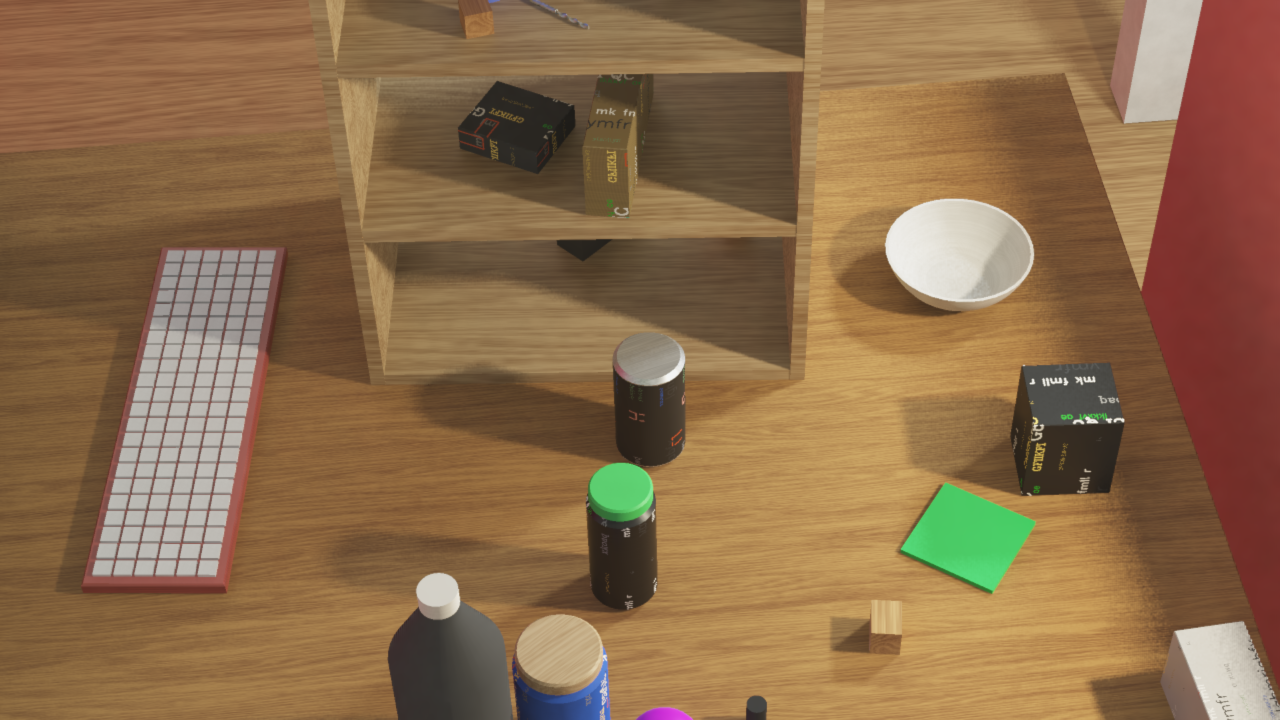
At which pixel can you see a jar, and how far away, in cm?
(560, 671), 172.1 cm

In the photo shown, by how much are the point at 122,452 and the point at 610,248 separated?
530mm

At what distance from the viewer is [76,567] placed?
199.3 cm

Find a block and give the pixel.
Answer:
(885,627)

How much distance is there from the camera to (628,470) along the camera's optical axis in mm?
1874

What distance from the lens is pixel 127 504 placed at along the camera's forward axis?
2.024 m

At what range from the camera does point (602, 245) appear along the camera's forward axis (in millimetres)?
2241

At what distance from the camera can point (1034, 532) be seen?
6.556 ft

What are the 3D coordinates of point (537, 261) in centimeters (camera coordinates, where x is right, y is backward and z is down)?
(-10.4, -223.0, -10.0)

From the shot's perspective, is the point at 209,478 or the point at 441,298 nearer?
the point at 209,478

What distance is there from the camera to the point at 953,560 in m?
1.972

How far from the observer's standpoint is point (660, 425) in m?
2.014

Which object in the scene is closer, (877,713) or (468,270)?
(877,713)

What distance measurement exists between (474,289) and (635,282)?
16.2cm

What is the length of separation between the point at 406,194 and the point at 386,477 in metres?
0.267

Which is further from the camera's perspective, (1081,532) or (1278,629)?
(1278,629)

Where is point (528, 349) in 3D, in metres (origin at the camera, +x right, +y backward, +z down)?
(-0.109, -2.147, -0.010)

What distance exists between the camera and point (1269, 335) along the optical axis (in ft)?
7.431

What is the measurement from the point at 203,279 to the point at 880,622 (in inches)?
31.03
